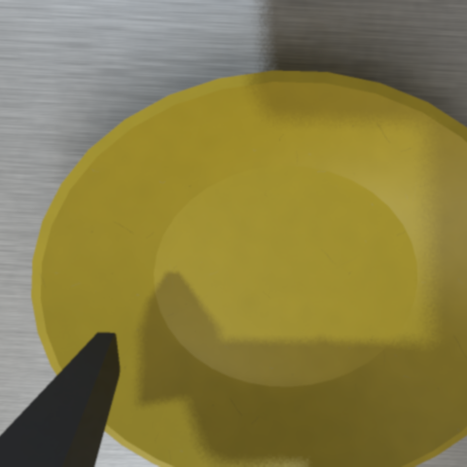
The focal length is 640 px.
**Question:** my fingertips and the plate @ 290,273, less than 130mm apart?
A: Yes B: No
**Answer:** A: Yes

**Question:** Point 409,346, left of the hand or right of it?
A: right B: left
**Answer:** A: right

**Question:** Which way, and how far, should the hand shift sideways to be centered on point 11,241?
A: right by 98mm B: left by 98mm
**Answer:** B: left by 98mm

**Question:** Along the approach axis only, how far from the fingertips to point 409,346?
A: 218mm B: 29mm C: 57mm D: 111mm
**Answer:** C: 57mm

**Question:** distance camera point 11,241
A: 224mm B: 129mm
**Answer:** A: 224mm

